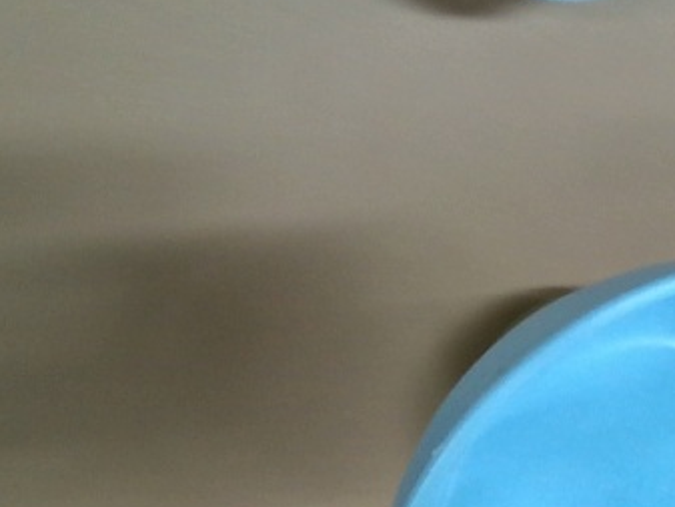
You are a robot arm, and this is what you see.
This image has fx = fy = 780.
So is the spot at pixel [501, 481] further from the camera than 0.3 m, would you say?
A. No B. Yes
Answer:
A
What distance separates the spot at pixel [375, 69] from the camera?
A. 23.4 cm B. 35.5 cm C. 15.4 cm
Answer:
B
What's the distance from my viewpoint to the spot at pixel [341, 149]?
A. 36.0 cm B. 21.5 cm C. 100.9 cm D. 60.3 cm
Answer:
A
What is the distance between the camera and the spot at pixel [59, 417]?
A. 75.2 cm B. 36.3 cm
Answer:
B
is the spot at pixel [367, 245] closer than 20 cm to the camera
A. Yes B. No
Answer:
B
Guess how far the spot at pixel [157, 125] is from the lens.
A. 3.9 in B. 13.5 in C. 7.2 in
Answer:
B
